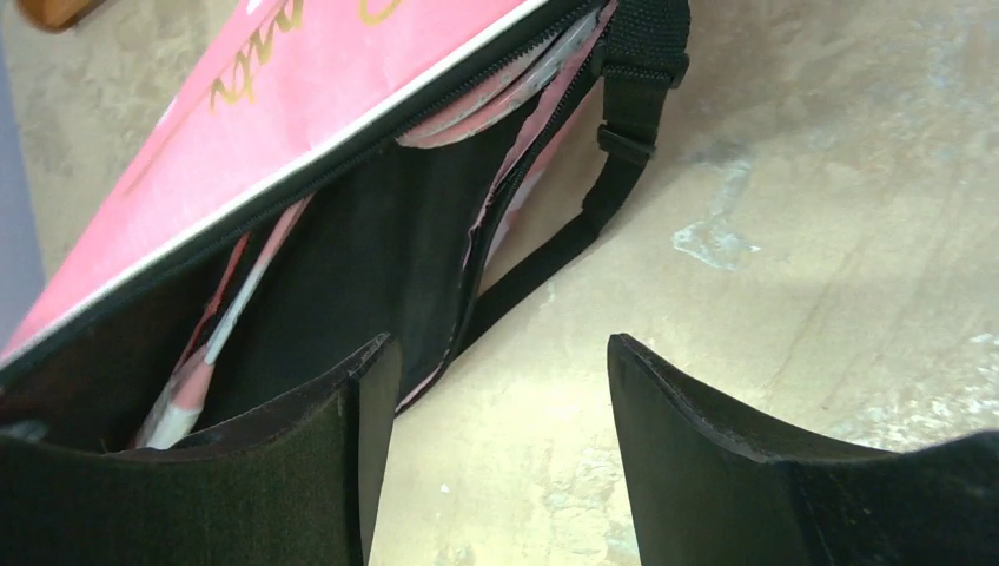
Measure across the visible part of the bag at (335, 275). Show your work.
Actual span ≈ 17.9 cm
Edge pixels: (146, 144), (454, 357)
Span in pixels = √((454 − 146)² + (357 − 144)²) = 374 px
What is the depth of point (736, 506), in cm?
6.7
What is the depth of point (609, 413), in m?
0.270
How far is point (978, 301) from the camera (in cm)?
18.9
